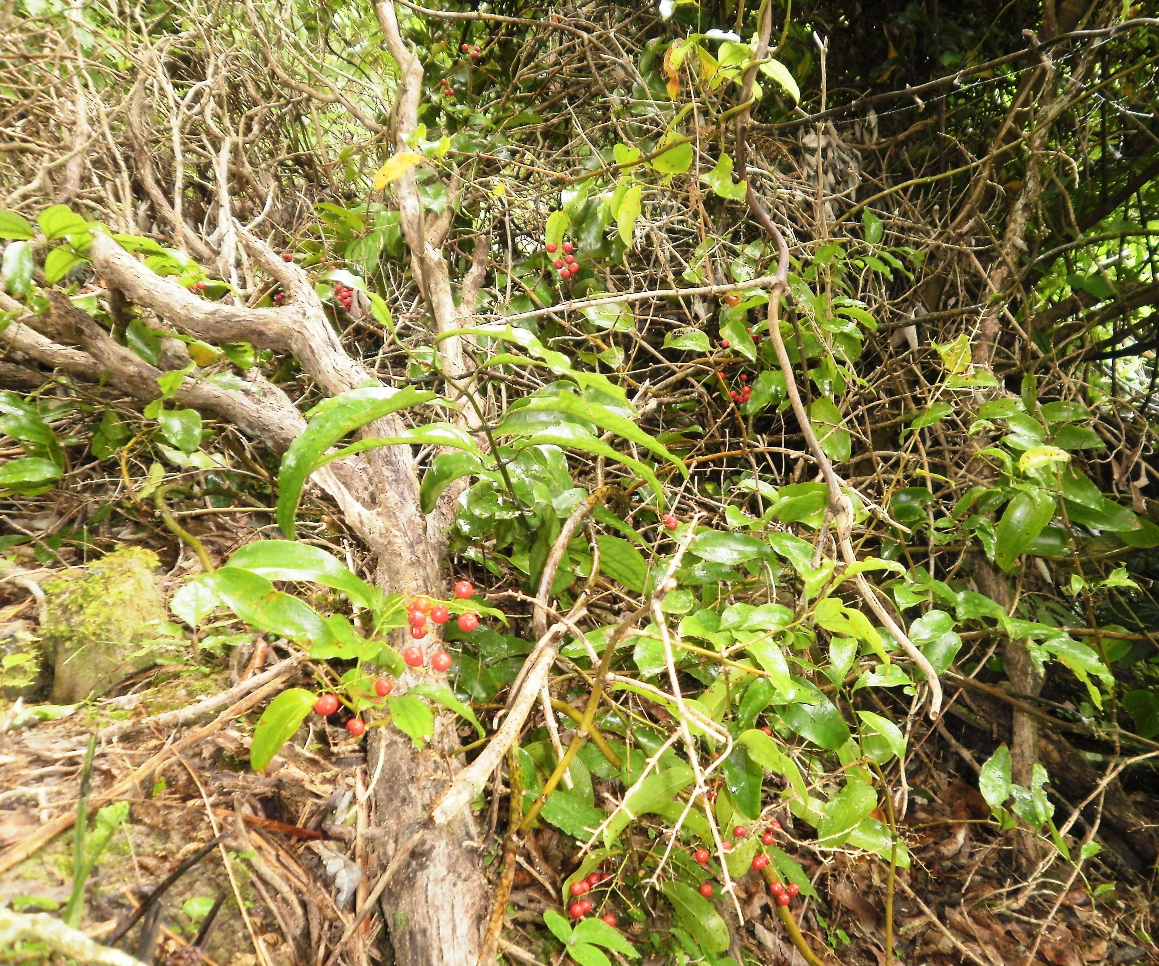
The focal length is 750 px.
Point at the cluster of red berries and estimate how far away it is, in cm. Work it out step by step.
Position in the image: (441, 612)
Edge pixels: (408, 622), (473, 595)
Span in the image = √((473 - 408)² + (622 - 595)²) = 70 px
Physical span ≈ 5.1 cm
Distance = focal length × physical span / span in the image = 750 × 5.1 / 70 = 54.6 cm
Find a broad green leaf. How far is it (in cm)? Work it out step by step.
Position in the image: (330, 434)
Edge pixels: (277, 502), (413, 386)
Span in the image = √((413 - 277)² + (502 - 386)²) = 179 px
Physical span ≈ 12.0 cm
Distance = focal length × physical span / span in the image = 750 × 12.0 / 179 = 50.3 cm
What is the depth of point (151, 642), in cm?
71.8
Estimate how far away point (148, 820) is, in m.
0.556
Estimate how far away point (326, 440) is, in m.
0.499
